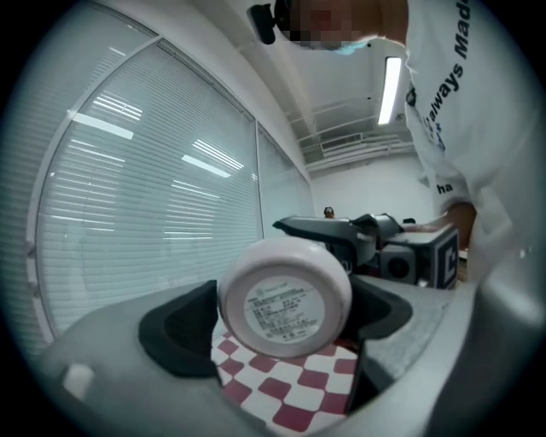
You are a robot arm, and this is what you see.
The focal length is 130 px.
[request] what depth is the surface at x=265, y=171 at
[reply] 1.12 m
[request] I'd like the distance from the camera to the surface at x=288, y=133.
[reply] 2.08 m
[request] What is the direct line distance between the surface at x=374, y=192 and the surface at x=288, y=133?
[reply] 2.22 m
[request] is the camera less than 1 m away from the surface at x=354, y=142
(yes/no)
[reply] no
